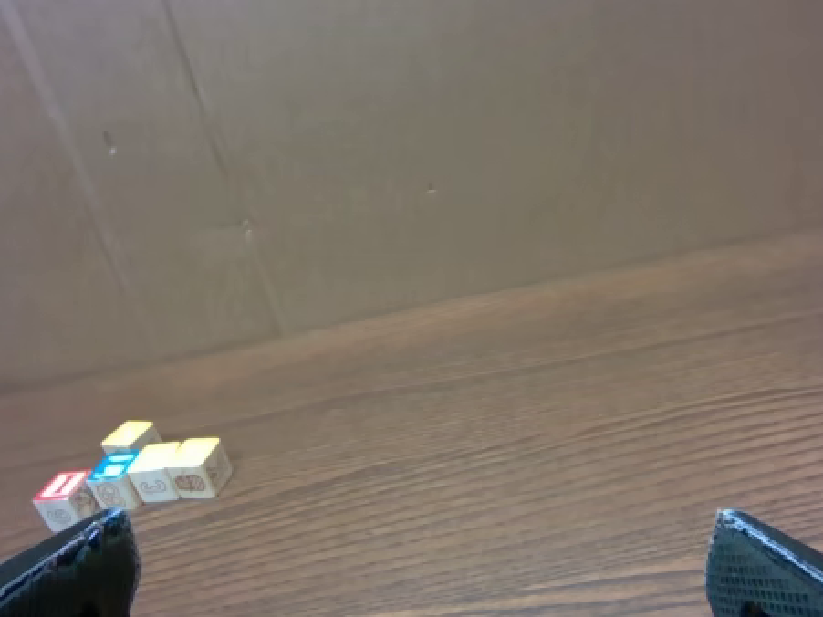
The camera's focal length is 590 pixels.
The whitish block @ (201, 471) lies to the gripper's left.
From the hand's current position, the white block @ (150, 468) is to the left.
